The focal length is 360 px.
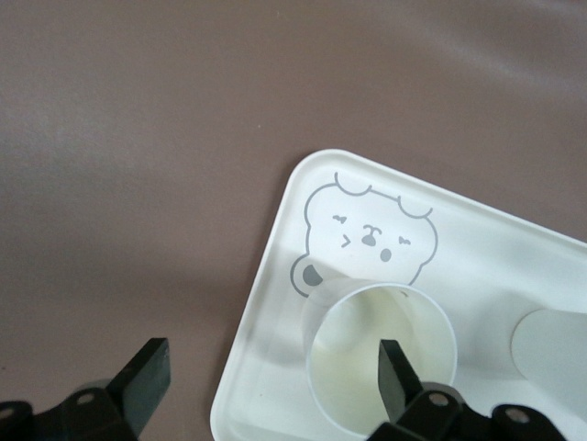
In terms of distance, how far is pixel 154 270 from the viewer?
0.238 metres

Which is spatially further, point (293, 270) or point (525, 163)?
point (525, 163)

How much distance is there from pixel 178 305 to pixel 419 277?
0.171m

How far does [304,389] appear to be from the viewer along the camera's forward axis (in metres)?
0.245

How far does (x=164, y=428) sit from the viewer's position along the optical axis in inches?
9.36

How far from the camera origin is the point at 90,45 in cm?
23.3

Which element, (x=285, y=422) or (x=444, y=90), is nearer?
(x=285, y=422)

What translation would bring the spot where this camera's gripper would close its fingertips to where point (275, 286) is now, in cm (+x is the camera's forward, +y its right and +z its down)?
(8.0, -0.4, -2.0)

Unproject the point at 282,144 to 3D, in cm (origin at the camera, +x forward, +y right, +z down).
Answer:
(24.9, -0.9, -5.6)

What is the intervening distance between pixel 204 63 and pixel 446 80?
0.177m

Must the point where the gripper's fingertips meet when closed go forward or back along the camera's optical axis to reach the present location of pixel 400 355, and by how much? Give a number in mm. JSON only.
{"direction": "back", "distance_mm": 30}

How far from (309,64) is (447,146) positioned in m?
0.118

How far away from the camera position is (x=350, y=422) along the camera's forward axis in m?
0.180

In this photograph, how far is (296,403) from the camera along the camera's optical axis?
0.244 meters

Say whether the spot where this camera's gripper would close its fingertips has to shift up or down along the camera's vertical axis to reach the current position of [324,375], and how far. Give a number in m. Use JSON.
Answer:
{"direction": "down", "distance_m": 0.035}

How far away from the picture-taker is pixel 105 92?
0.768 ft

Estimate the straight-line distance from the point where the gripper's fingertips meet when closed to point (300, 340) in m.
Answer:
0.084

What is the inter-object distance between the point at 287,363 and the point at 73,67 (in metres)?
0.243

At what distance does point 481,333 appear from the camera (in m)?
0.266

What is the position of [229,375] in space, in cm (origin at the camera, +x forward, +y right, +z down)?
(23.6, -4.4, 10.0)

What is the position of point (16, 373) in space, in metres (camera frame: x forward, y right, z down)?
(0.226, -0.179, 0.095)

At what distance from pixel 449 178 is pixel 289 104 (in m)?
0.131

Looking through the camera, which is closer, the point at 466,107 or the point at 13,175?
the point at 13,175

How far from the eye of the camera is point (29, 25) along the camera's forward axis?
0.748ft

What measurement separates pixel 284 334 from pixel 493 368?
0.163 metres
